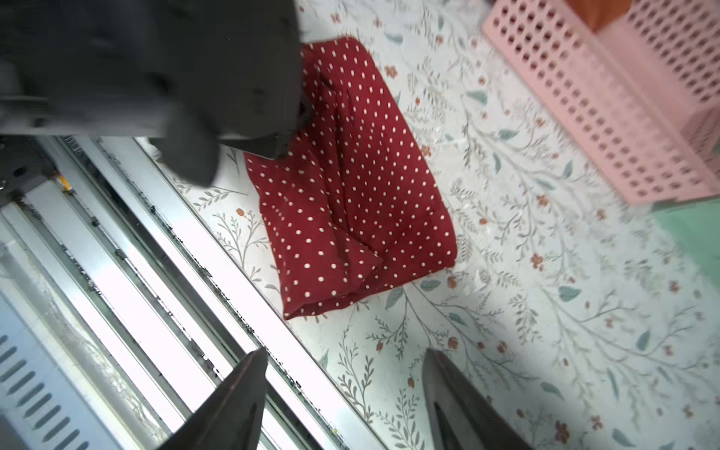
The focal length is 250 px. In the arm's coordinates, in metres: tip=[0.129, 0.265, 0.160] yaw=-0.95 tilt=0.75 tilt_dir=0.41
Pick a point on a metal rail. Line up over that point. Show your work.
Metal rail: at (177, 242)
Where the gripper would land: (322, 323)
Gap right in the image ≈ -0.138 m
Gap up in the image ≈ 0.068 m
Image right, in the arm's axes = (cos(yaw), sin(yaw)) = (cos(-0.95), sin(-0.95)) = (0.582, -0.813)
Image up, in the arm's axes = (-sin(yaw), cos(yaw)) = (0.813, 0.582)
Move = gap right × image right + gap up × image up = -0.138 × (0.582, -0.813) + 0.068 × (0.813, 0.582) = (-0.025, 0.152) m
Goal = tip + move = (0.129, 0.265) + (-0.025, 0.152) = (0.104, 0.417) m
Length of the move = √((-0.025)² + 0.152²) = 0.154 m
Lined up to begin with (within 0.02 m)? 0.154 ≥ 0.02, so no
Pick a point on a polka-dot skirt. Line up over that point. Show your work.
Polka-dot skirt: at (350, 186)
Where the gripper would land: (322, 323)
Gap right in the image ≈ 0.026 m
Gap up in the image ≈ 0.131 m
Image right, in the arm's axes = (cos(yaw), sin(yaw)) = (cos(-0.95), sin(-0.95)) = (0.582, -0.813)
Image up, in the arm's axes = (-sin(yaw), cos(yaw)) = (0.813, 0.582)
Move = gap right × image right + gap up × image up = 0.026 × (0.582, -0.813) + 0.131 × (0.813, 0.582) = (0.122, 0.055) m
Goal = tip + move = (0.129, 0.265) + (0.122, 0.055) = (0.251, 0.320) m
Length of the move = √(0.122² + 0.055²) = 0.134 m
Lined up to begin with (within 0.02 m)? 0.134 ≥ 0.02, so no
